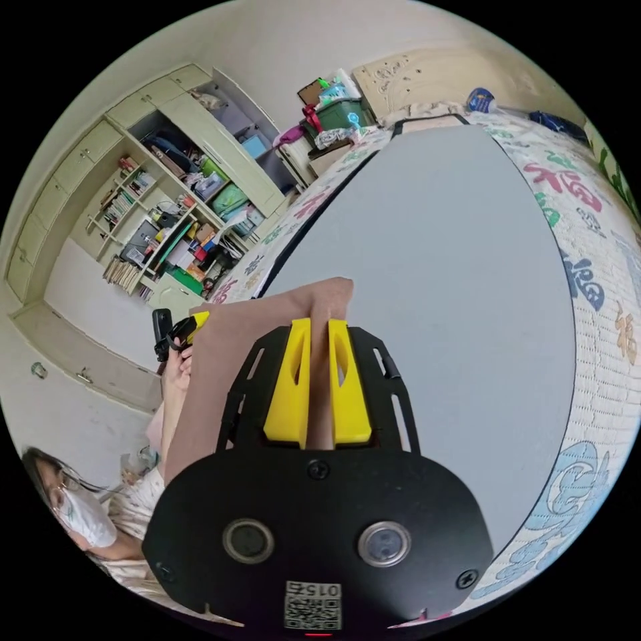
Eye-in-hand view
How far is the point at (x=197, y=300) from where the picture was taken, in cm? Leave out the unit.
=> 249.6
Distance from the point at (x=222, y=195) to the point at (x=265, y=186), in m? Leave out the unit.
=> 0.745
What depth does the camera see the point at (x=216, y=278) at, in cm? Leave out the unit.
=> 313.8
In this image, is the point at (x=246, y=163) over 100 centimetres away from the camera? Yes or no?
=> Yes.
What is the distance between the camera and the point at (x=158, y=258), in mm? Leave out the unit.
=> 2089
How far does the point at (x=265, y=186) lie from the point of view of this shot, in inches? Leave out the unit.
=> 101.8
